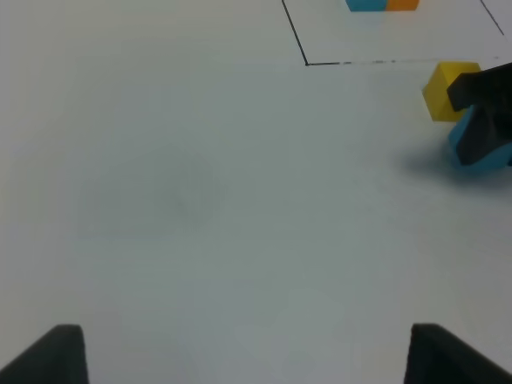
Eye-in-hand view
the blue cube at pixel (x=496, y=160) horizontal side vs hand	right
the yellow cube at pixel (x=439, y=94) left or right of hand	right
